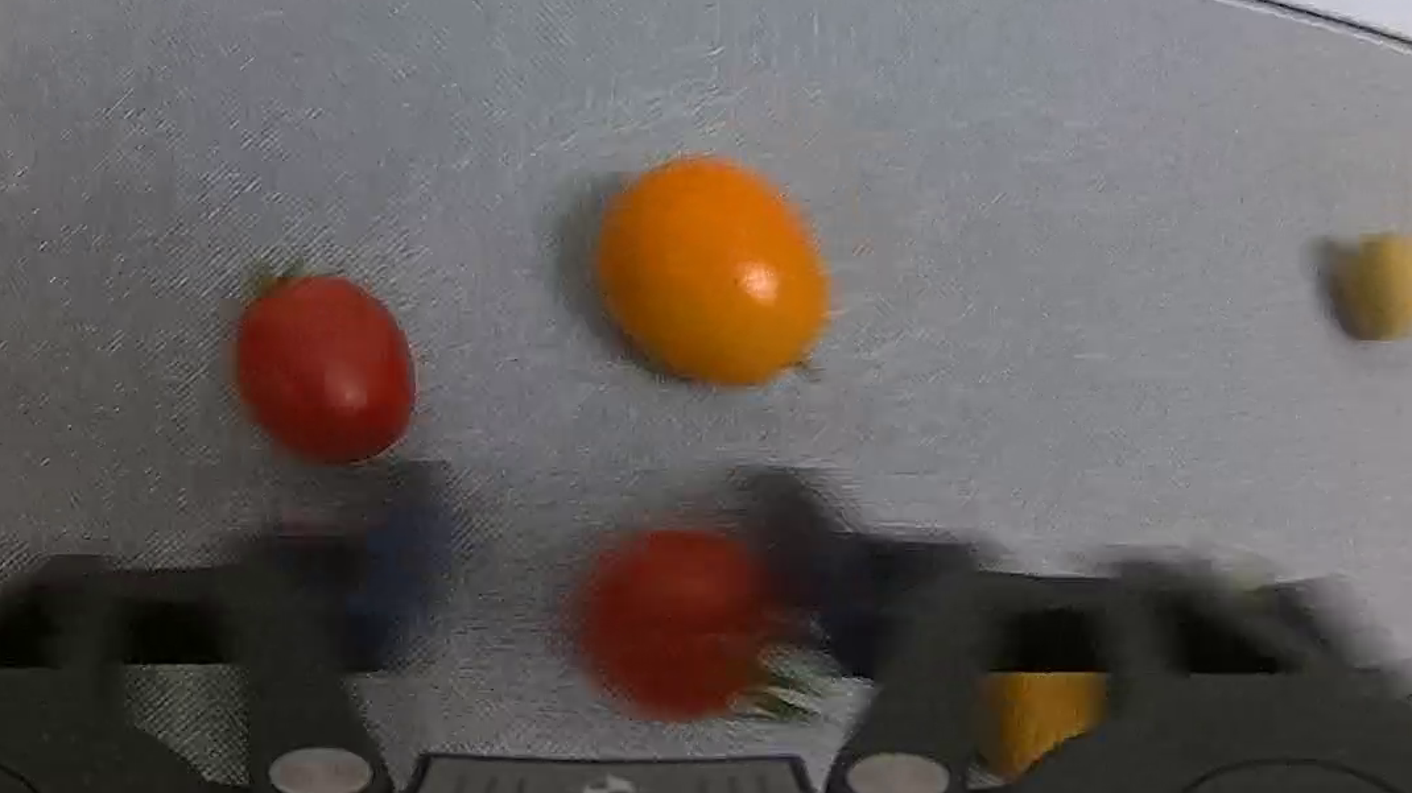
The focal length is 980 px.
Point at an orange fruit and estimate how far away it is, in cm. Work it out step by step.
Location: (710, 271)
Opposite edges: (650, 170), (769, 378)
Size in pixels = √((769 − 650)² + (378 − 170)²) = 240 px
Actual size ≈ 4.1 cm
Distance = focal length × actual size ÷ size in pixels = 980 × 4.1 ÷ 240 = 16.7 cm
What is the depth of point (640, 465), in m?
0.169
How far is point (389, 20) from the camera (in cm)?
20.5
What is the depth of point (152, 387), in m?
0.165
